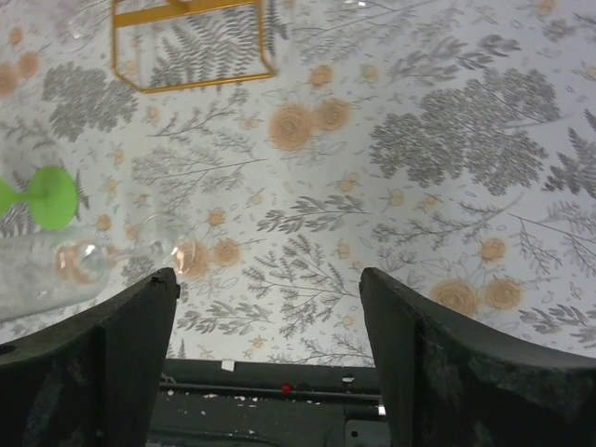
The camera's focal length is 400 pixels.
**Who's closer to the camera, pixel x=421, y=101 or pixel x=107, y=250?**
pixel x=421, y=101

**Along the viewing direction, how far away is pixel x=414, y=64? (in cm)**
36.8

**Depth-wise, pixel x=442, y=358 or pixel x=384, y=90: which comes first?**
pixel x=442, y=358

